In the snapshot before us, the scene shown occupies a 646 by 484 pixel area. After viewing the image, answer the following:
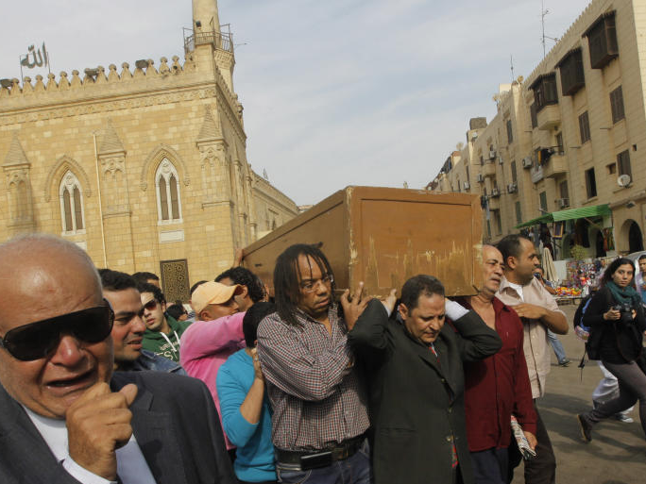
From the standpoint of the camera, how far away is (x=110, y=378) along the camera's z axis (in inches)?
59.5

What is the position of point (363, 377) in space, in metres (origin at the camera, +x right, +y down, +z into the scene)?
(0.21, 0.74, 3.22)

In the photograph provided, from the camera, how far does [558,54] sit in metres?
30.4

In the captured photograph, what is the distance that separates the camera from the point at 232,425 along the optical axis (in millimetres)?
2996

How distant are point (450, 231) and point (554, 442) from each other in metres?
3.59

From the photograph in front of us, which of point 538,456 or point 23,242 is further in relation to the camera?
point 538,456

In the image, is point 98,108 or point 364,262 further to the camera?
point 98,108

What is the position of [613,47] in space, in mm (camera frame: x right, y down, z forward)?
(11925, -8059, 24590)

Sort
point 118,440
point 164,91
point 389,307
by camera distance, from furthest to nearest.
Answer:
point 164,91, point 389,307, point 118,440

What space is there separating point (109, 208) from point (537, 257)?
64.1 ft

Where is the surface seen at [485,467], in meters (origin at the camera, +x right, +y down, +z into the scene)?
(0.95, 1.32, 3.55)

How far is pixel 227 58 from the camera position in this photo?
26879 millimetres

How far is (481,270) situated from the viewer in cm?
382

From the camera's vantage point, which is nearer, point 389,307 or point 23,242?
point 23,242

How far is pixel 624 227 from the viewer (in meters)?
25.7

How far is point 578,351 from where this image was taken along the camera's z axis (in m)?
12.1

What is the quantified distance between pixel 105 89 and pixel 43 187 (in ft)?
14.7

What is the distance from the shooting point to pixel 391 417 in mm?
3122

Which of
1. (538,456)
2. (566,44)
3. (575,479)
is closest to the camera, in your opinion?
(538,456)

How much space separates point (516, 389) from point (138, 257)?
63.5 feet

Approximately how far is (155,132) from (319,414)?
66.4ft

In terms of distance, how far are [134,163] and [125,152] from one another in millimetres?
555

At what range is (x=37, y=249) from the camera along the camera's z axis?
1344 mm
